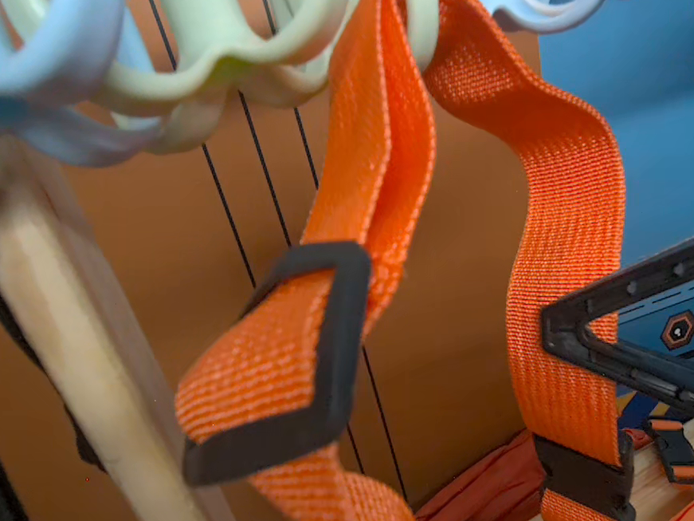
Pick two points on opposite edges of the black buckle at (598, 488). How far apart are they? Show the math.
Physical size ≈ 3.3 cm
Edge pixels: (546, 490), (632, 487)
Apparent size = √((632 − 546)² + (490 − 487)²) = 86 px
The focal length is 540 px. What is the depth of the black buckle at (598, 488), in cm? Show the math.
Distance = focal length × physical size ÷ apparent size = 540 × 3.3 ÷ 86 = 20.7 cm
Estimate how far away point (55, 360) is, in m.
0.133
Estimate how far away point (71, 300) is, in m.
0.131
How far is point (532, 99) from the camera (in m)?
0.154
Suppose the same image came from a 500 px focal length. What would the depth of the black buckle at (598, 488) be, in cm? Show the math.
Distance = focal length × physical size ÷ apparent size = 500 × 3.3 ÷ 86 = 19.2 cm
